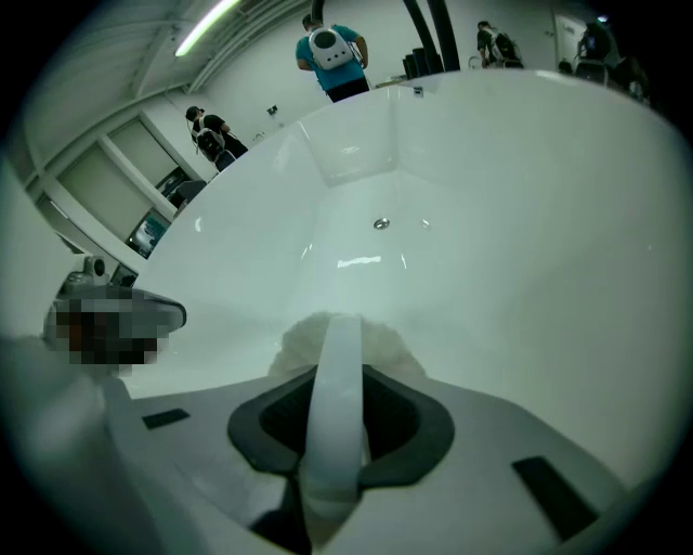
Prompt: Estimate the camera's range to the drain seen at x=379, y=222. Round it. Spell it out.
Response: sixty-four centimetres

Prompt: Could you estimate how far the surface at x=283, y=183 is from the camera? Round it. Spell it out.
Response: sixty-nine centimetres

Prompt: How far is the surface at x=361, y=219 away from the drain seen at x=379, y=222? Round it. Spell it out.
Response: nine centimetres

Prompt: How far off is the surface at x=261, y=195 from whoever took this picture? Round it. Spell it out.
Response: fifty-eight centimetres

